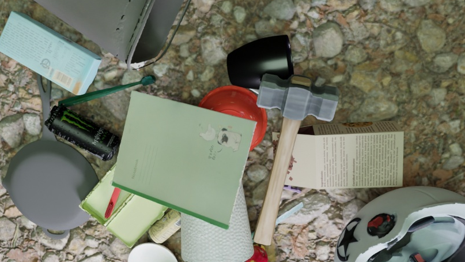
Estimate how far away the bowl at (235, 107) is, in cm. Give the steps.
Edges: (208, 92), (263, 138)
Real size across the view ≈ 12.6 cm
Size in the image = √((263 − 208)² + (138 − 92)²) = 72 px
Focal length ≈ 530 px
Distance = focal length × real size ÷ size in the image = 530 × 12.6 ÷ 72 = 92.8 cm
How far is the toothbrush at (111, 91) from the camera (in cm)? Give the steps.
Edges: (57, 105), (155, 78)
Real size across the view ≈ 18.5 cm
Size in the image = √((155 − 57)² + (105 − 78)²) = 102 px
Distance = focal length × real size ÷ size in the image = 530 × 18.5 ÷ 102 = 96.1 cm
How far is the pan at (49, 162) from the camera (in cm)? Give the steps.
Edges: (37, 75), (62, 238)
Real size across the view ≈ 32.0 cm
Size in the image = √((62 − 37)² + (238 − 75)²) = 165 px
Distance = focal length × real size ÷ size in the image = 530 × 32.0 ÷ 165 = 102.8 cm
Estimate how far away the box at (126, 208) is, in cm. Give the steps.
Edges: (96, 184), (149, 228)
Real size across the view ≈ 13.2 cm
Size in the image = √((149 − 96)² + (228 − 184)²) = 69 px
Distance = focal length × real size ÷ size in the image = 530 × 13.2 ÷ 69 = 101.4 cm
